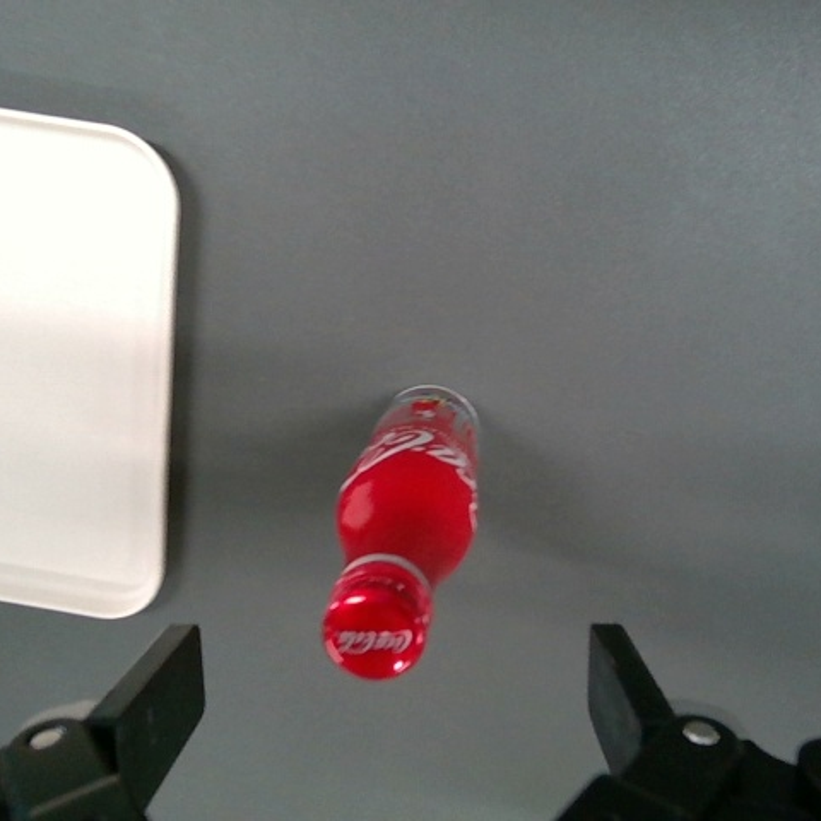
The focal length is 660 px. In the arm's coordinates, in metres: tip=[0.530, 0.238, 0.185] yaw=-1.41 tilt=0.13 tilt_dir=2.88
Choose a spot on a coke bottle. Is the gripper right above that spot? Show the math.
Coke bottle: at (409, 503)
Going straight down, the gripper lands at: (397, 597)
Gap right in the picture ≈ -0.001 m
Gap up in the picture ≈ 0.008 m
Picture right, in the arm's axes = (cos(yaw), sin(yaw)) = (cos(-1.41), sin(-1.41)) = (0.160, -0.987)
Picture up, in the arm's axes = (-sin(yaw), cos(yaw)) = (0.987, 0.160)
Move = gap right × picture right + gap up × picture up = -0.001 × (0.160, -0.987) + 0.008 × (0.987, 0.160) = (0.008, 0.002) m
Target = tip + move = (0.530, 0.238) + (0.008, 0.002) = (0.538, 0.240) m
Distance to move = √(0.008² + 0.002²) = 0.008 m
Lined up (within 0.02 m)? 0.008 < 0.02, so yes
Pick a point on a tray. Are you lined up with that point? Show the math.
Tray: at (24, 226)
Going straight down, the gripper lands at: (397, 597)
Gap right in the picture ≈ -0.206 m
Gap up in the picture ≈ 0.103 m
Picture right, in the arm's axes = (cos(yaw), sin(yaw)) = (cos(-1.41), sin(-1.41)) = (0.160, -0.987)
Picture up, in the arm's axes = (-sin(yaw), cos(yaw)) = (0.987, 0.160)
Move = gap right × picture right + gap up × picture up = -0.206 × (0.160, -0.987) + 0.103 × (0.987, 0.160) = (0.069, 0.220) m
Target = tip + move = (0.530, 0.238) + (0.069, 0.220) = (0.599, 0.458) m
Distance to move = √(0.069² + 0.220²) = 0.231 m
Lined up (within 0.02 m)? 0.231 ≥ 0.02, so no
